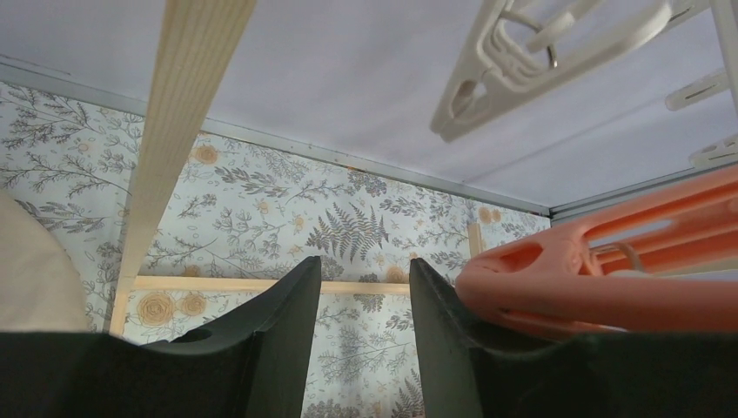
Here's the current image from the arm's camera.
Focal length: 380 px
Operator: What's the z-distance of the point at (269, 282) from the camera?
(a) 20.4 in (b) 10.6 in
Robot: a
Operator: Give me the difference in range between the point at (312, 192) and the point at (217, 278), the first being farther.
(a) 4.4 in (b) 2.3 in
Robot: a
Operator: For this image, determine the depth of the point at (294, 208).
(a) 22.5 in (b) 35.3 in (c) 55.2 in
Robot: a
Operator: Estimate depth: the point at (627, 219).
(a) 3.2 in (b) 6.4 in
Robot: a
